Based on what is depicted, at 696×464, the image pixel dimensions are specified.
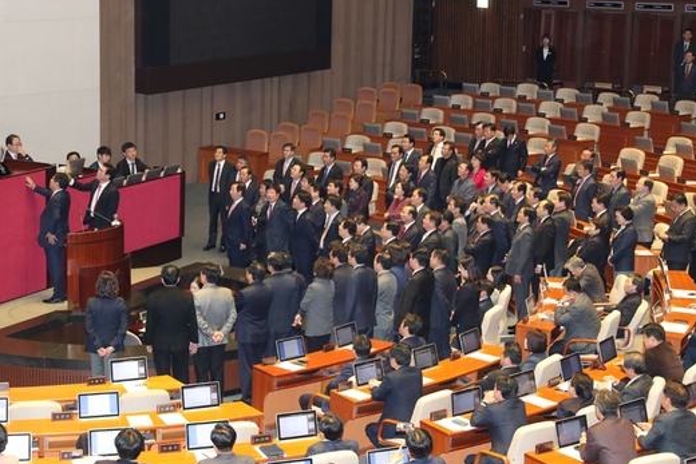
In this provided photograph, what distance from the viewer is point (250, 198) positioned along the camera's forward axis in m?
15.2

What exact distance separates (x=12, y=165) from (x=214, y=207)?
10.0 ft

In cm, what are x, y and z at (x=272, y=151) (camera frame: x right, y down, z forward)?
(-126, -133, 2041)

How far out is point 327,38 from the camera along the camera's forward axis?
22.8 m

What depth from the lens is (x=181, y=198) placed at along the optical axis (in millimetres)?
16280

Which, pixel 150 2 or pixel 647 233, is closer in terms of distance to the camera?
pixel 647 233

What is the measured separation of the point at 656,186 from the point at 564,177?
4.61 ft

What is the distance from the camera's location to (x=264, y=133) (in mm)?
20147

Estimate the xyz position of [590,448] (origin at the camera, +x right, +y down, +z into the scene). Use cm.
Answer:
(163, 146, 831)

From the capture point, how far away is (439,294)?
38.3 ft

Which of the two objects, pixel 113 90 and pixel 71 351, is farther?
pixel 113 90

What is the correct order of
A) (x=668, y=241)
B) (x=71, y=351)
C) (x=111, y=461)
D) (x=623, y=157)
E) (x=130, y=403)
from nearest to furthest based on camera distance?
(x=111, y=461), (x=130, y=403), (x=71, y=351), (x=668, y=241), (x=623, y=157)

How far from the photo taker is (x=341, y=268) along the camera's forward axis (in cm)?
1181

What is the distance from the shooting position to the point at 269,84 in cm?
2277

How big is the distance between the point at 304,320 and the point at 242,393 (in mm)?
1004

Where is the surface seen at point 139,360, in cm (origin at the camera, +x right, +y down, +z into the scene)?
(-169, 104, 995)

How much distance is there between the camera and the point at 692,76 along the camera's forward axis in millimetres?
21763

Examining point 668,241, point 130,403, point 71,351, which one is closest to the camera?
point 130,403

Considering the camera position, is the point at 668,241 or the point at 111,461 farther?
the point at 668,241

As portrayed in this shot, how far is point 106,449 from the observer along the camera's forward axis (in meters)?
8.31

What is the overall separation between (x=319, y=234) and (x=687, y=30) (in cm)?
1108

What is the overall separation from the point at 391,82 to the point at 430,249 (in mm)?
12691

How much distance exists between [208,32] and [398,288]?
902 cm
